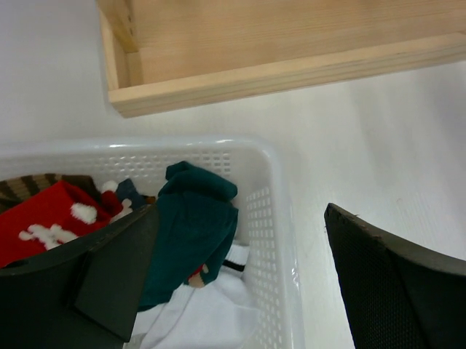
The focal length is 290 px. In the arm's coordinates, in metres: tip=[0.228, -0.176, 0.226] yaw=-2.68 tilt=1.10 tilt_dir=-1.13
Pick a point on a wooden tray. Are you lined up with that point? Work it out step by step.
Wooden tray: at (178, 54)
Spot straight below the gripper: (235, 226)
Error right in the image: about -0.079 m
Error up in the image: about 0.239 m
Image right, in the arm's axes = (cos(yaw), sin(yaw)) = (cos(-2.68), sin(-2.68)) = (-0.895, -0.445)
Image up, in the arm's axes = (-sin(yaw), cos(yaw)) = (0.445, -0.895)
Move = error right * image right + error up * image up = -0.079 * (-0.895, -0.445) + 0.239 * (0.445, -0.895) = (0.177, -0.179) m
Goal = tip + move = (0.228, -0.176) + (0.177, -0.179) = (0.405, -0.355) m
Distance to move = sqrt(0.177^2 + (-0.179)^2) = 0.252 m
Lined up (within 0.02 m)? 0.252 >= 0.02, so no
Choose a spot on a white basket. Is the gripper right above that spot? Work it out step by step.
White basket: at (248, 161)
Spot straight below the gripper: (235, 226)
Error right in the image: about 0.013 m
Error up in the image: about 0.064 m
Image right, in the arm's axes = (cos(yaw), sin(yaw)) = (cos(-2.68), sin(-2.68)) = (-0.895, -0.445)
Image up, in the arm's axes = (-sin(yaw), cos(yaw)) = (0.445, -0.895)
Move = error right * image right + error up * image up = 0.013 * (-0.895, -0.445) + 0.064 * (0.445, -0.895) = (0.017, -0.063) m
Goal = tip + move = (0.228, -0.176) + (0.017, -0.063) = (0.245, -0.239) m
Distance to move = sqrt(0.017^2 + (-0.063)^2) = 0.065 m
Lined up (within 0.02 m)? 0.065 >= 0.02, so no
